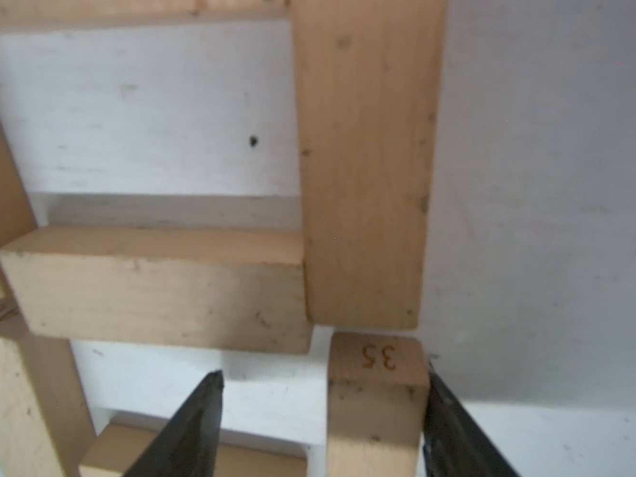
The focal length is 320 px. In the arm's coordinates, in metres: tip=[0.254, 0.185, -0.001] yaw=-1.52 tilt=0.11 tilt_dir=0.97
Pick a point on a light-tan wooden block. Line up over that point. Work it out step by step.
Light-tan wooden block: at (14, 367)
Going straight down, the gripper lands at: (317, 387)
Offset right in the image ≈ -0.084 m
Offset up in the image ≈ 0.011 m
Image right, in the arm's axes = (cos(yaw), sin(yaw)) = (cos(-1.52), sin(-1.52)) = (0.051, -0.999)
Image up, in the arm's axes = (-sin(yaw), cos(yaw)) = (0.999, 0.051)
Move = offset right × image right + offset up × image up = -0.084 × (0.051, -0.999) + 0.011 × (0.999, 0.051) = (0.007, 0.084) m
New position = tip + move = (0.254, 0.185) + (0.007, 0.084) = (0.261, 0.269) m
Length of the move = √(0.007² + 0.084²) = 0.084 m
Lined up already (within 0.02 m)? 0.084 ≥ 0.02, so no
